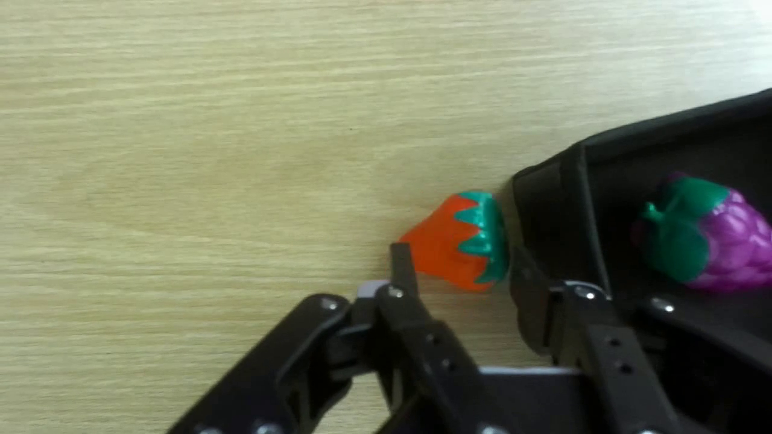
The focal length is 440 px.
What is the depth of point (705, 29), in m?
0.231
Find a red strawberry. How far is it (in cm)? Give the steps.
Location: (443, 244)
Edges: (439, 206), (486, 290)
Span in pixels = sqrt((486 - 439)^2 + (290 - 206)^2) = 96 px
Physical span ≈ 4.2 cm
Depth = focal length * physical span / span in pixels = 440 * 4.2 / 96 = 19.2 cm
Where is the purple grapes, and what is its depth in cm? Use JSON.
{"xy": [739, 237], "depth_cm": 17.3}
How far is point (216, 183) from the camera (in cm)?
21.8
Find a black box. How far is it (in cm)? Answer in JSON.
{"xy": [546, 199], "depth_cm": 18.1}
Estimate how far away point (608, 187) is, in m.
0.223
